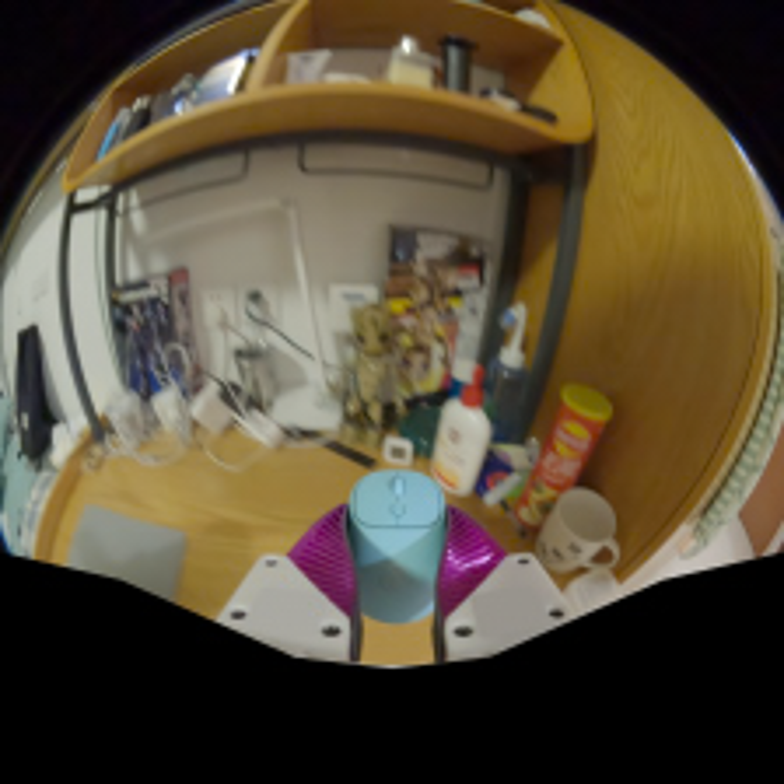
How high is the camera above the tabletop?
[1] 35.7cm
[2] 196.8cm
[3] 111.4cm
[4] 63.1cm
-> 1
